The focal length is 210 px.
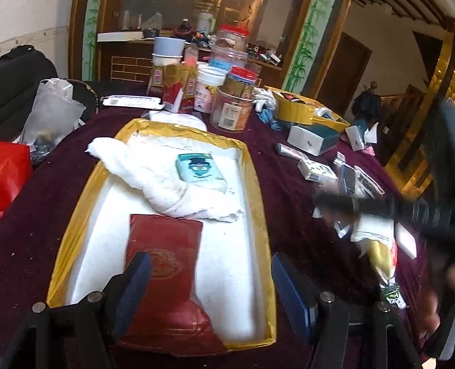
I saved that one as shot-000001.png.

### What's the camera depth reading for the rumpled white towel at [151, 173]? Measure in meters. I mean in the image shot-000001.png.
0.215

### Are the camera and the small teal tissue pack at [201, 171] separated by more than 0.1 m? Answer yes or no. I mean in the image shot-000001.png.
Yes.

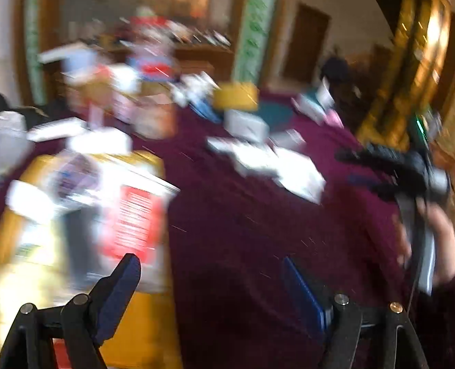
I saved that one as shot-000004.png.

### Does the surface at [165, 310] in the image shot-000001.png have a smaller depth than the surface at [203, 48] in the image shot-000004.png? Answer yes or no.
Yes.

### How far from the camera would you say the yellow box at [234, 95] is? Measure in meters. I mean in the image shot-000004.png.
0.404

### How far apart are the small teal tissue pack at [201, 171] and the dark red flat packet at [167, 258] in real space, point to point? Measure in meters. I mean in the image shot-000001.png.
0.146

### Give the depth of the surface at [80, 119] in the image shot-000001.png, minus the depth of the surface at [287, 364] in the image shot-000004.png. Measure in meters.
0.615

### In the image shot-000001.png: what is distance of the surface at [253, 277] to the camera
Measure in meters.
0.204

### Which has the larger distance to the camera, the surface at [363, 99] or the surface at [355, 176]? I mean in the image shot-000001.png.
surface at [363, 99]

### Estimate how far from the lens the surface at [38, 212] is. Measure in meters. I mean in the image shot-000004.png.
0.154

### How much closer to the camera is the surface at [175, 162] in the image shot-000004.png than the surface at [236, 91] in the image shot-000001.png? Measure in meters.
0.053

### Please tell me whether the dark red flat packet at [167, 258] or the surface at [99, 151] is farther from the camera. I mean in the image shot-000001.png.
surface at [99, 151]

